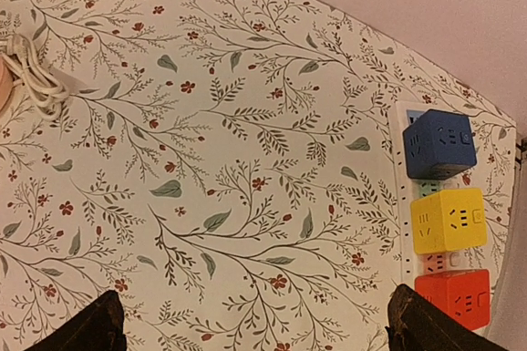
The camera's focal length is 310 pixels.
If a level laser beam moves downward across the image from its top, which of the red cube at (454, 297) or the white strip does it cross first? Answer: the white strip
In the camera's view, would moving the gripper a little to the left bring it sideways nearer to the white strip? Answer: no
